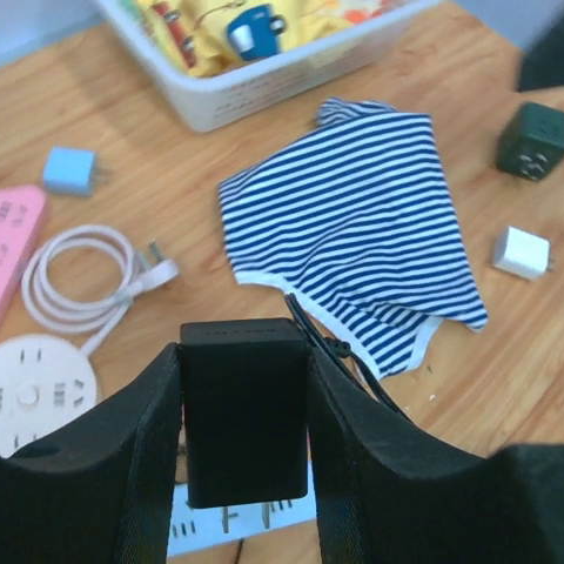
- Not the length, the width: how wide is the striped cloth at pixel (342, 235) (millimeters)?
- Around 232 mm.
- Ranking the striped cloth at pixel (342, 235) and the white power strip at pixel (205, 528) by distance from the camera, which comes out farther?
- The striped cloth.
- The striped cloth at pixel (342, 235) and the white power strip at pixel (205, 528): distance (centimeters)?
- Around 28.3 cm.
